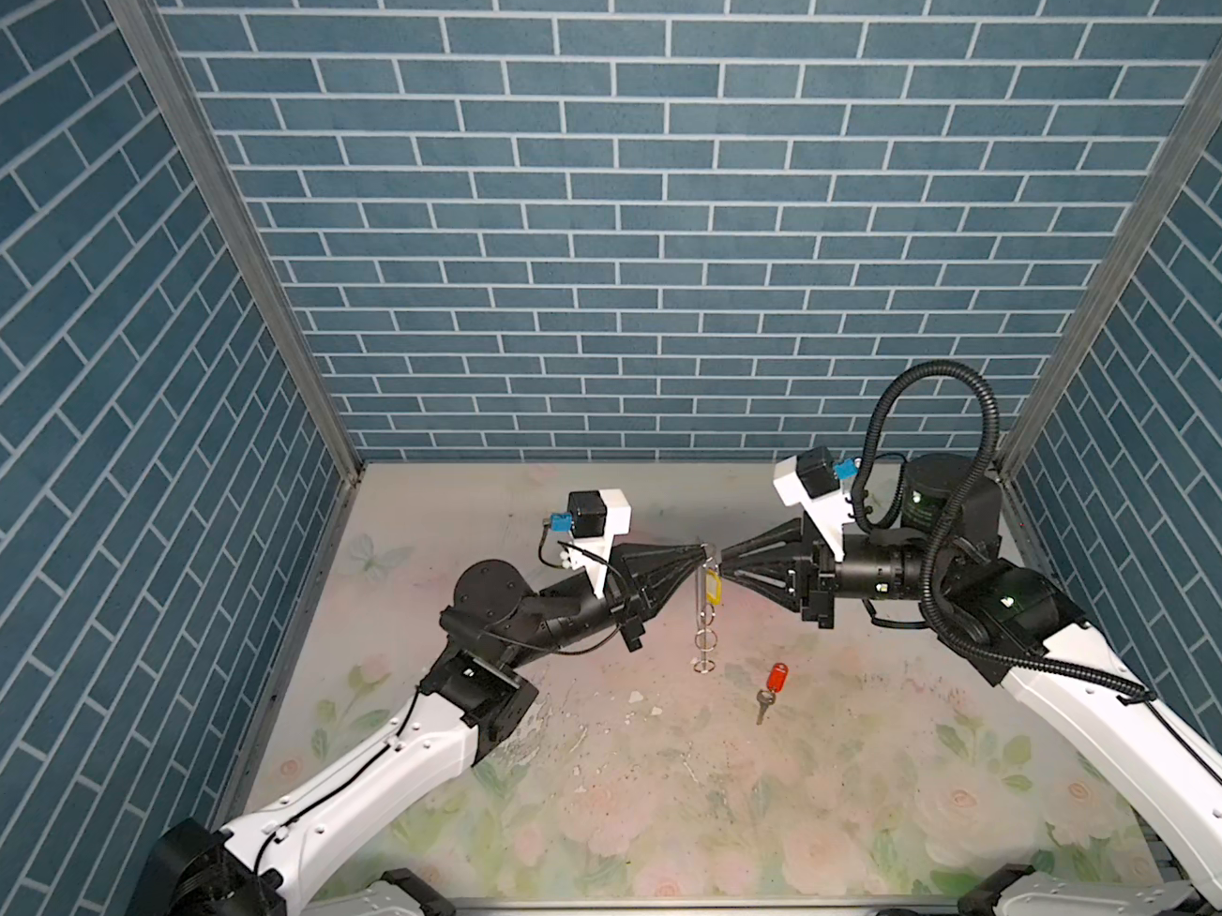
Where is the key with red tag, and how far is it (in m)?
(777, 676), 0.966 m
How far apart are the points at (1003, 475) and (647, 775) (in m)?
0.870
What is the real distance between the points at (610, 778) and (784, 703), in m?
0.257
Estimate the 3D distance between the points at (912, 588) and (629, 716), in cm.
48.1
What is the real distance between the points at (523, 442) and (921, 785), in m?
0.833
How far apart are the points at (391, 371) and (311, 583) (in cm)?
37.1
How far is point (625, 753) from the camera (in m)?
0.902
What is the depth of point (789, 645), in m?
1.004
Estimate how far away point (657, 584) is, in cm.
65.2
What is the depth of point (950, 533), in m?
0.528
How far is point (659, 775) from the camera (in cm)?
88.4
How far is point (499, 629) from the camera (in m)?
0.542
